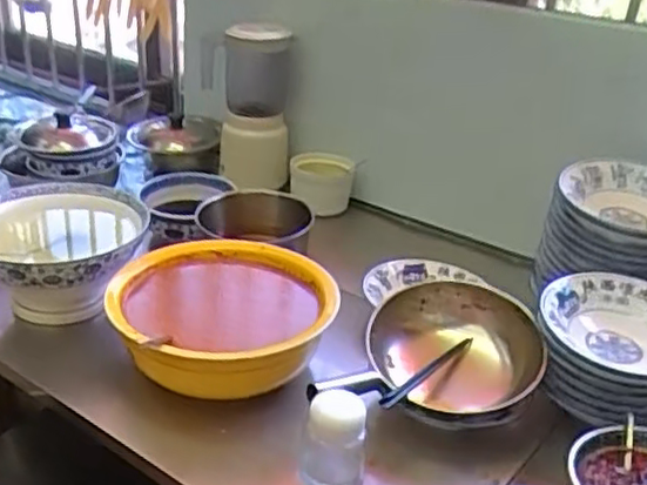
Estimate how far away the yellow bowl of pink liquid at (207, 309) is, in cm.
110.5
